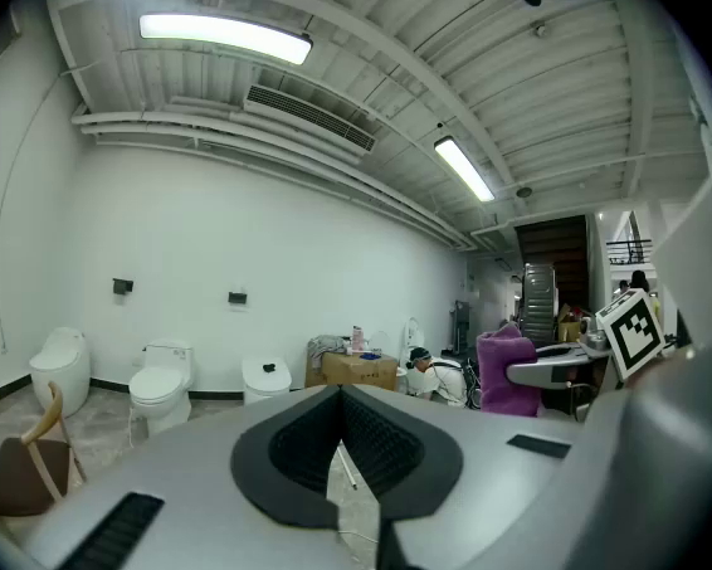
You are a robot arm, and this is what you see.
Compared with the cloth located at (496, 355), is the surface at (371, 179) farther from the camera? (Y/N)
Y
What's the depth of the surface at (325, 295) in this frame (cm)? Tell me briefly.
Measured from the camera, the surface at (325, 295) is 217.7 cm away.
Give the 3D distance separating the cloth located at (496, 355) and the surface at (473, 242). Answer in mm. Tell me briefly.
Going straight from the cloth located at (496, 355) to the surface at (473, 242) covers 4222 mm.
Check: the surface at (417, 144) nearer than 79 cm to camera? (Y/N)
N
